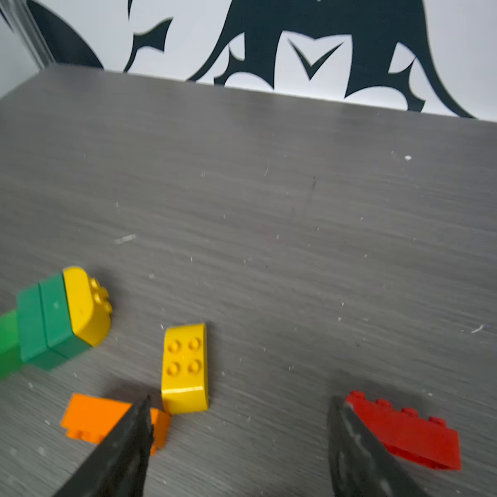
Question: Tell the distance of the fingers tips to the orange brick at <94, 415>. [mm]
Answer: Around 137 millimeters.

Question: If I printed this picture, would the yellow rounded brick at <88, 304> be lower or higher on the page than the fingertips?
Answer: Higher.

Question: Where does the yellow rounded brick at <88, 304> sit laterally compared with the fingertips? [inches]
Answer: 5.0 inches left.

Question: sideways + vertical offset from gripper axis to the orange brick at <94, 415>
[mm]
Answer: 98 millimeters left, 81 millimeters down.

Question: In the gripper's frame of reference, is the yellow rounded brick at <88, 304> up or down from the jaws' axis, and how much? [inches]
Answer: 1.9 inches down.

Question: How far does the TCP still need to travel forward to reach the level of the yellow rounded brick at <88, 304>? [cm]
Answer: Around 11.8 centimeters.

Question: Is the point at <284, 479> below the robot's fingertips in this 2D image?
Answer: Yes.

